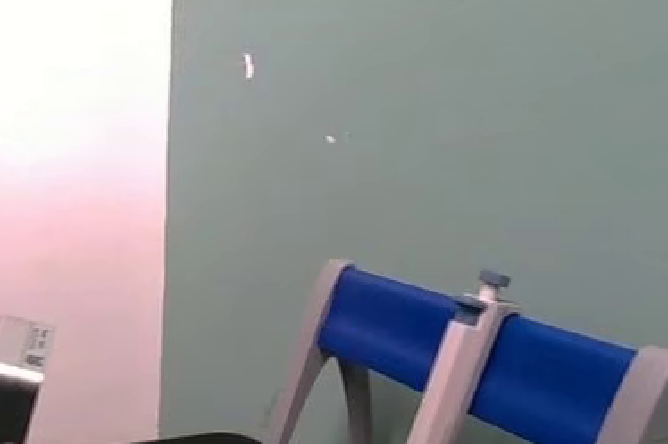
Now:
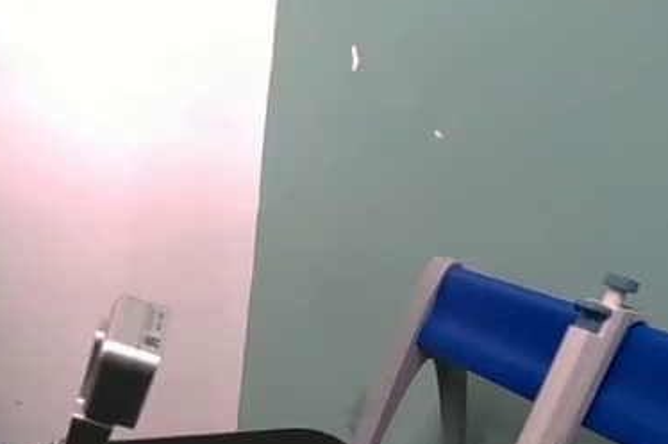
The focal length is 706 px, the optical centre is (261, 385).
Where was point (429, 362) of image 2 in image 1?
[332, 360]
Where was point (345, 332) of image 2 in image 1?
[255, 334]
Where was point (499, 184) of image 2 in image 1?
[388, 186]
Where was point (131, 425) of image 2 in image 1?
[20, 442]
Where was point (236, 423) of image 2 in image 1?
[157, 431]
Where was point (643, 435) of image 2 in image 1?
[521, 419]
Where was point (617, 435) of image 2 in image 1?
[499, 421]
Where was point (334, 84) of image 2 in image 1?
[230, 91]
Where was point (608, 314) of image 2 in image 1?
[483, 308]
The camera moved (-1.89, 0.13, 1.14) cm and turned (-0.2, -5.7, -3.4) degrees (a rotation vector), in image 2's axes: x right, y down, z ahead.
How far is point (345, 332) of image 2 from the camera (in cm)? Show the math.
Same point in image 1: (255, 334)
Lens distortion: small
Corrected for the turn = (255, 334) rotated by (0.2, 5.7, 3.4) degrees = (329, 333)
Disparity in x = 329 - 345 = -16 px
Pixels from centre = 329 - 261 = 68 px
Depth = (focal length * move right - pixels from centre * move ahead) / disparity = (706 * (-1.89) - 68 * 1.14) / (-16) = (-1334.34 - 77.52) / (-16) = -1411.86 / (-16) = 88.2 cm
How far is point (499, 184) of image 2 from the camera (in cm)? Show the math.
Same point in image 1: (388, 186)
Lens distortion: small
Corrected for the turn = (388, 186) rotated by (0.2, 5.7, 3.4) degrees = (474, 189)
Disparity in x = 474 - 499 = -25 px
Pixels from centre = 474 - 261 = 213 px
Depth = (focal length * move right - pixels from centre * move ahead) / disparity = (706 * (-1.89) - 213 * 1.14) / (-25) = (-1334.34 - 242.82) / (-25) = -1577.16 / (-25) = 63.1 cm
